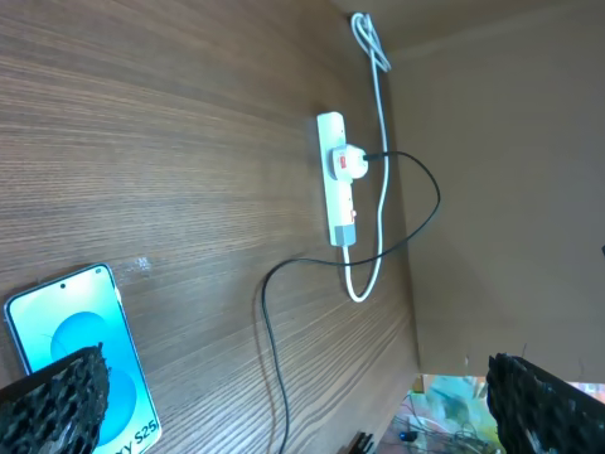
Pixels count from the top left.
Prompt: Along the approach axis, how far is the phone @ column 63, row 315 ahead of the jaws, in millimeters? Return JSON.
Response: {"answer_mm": 137}

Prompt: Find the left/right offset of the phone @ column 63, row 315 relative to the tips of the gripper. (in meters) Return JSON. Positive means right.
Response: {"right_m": -0.155}

